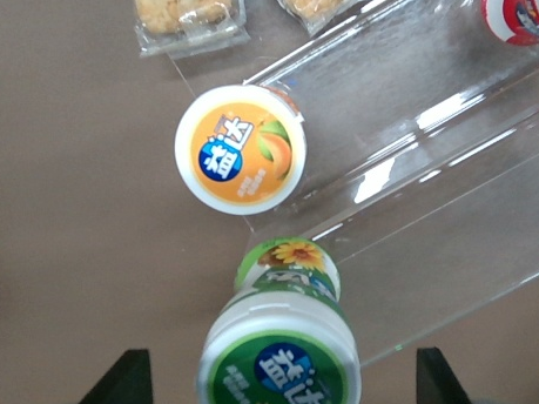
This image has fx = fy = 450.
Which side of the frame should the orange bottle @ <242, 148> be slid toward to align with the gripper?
right
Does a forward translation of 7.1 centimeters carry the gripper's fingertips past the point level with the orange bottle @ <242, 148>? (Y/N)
Y
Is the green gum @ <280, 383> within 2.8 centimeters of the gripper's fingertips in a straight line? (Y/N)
Y
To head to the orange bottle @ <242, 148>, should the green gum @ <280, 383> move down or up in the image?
up
